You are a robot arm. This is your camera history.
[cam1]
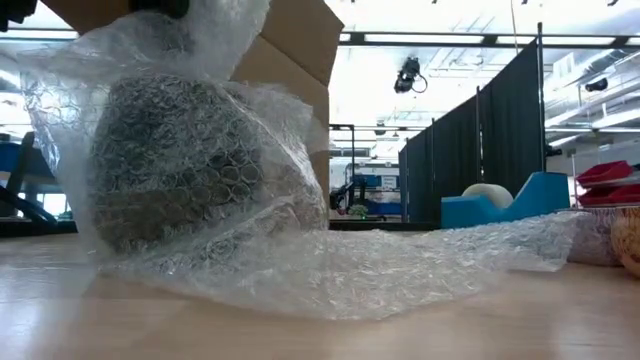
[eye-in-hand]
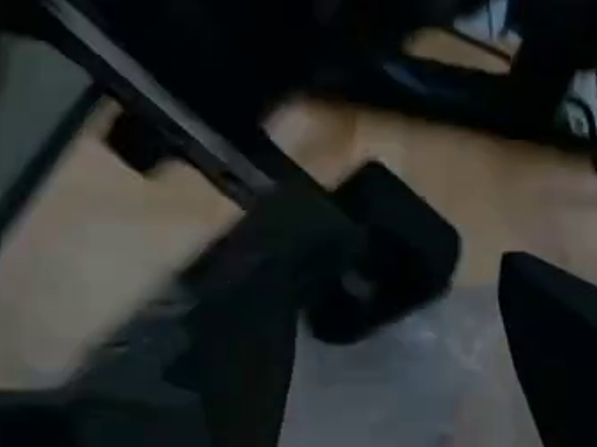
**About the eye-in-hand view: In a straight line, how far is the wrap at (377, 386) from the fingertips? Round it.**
about 0.24m

